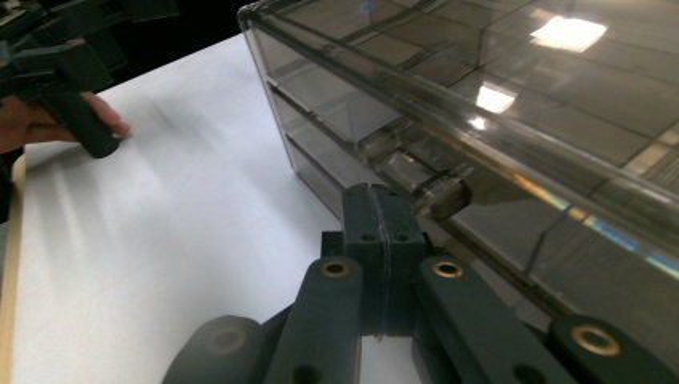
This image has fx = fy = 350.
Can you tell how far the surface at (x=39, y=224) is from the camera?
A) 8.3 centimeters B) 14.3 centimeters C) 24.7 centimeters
C) 24.7 centimeters
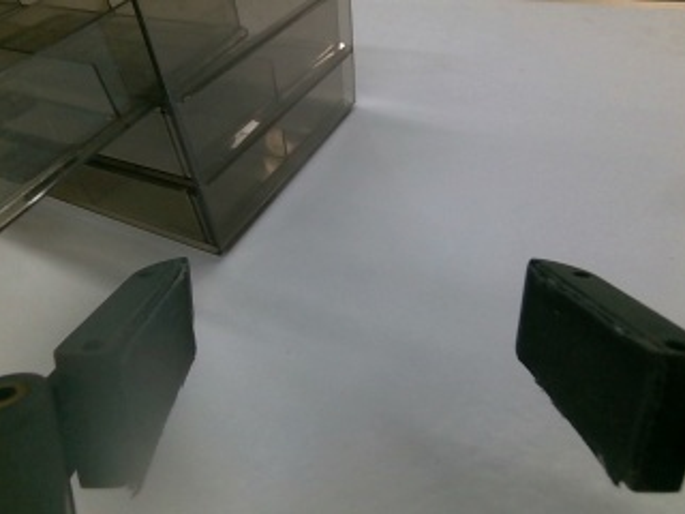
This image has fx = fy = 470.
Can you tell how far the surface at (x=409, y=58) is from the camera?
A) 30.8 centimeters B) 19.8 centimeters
A) 30.8 centimeters
